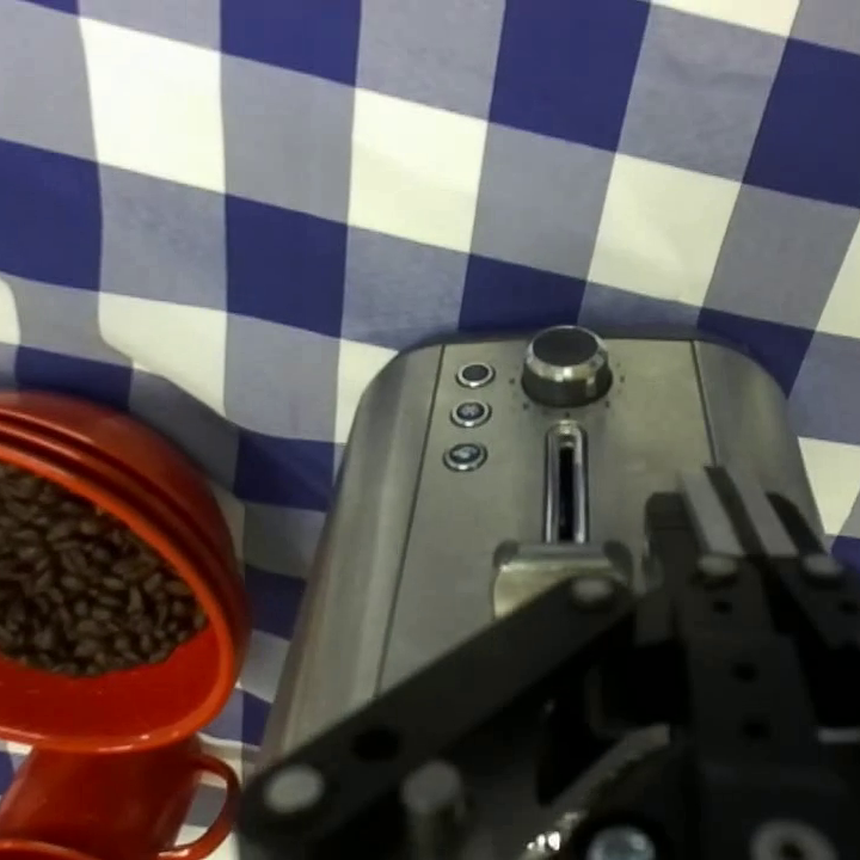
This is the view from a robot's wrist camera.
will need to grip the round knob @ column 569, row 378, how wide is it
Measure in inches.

0.9 inches

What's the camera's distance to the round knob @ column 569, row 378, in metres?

0.244 metres

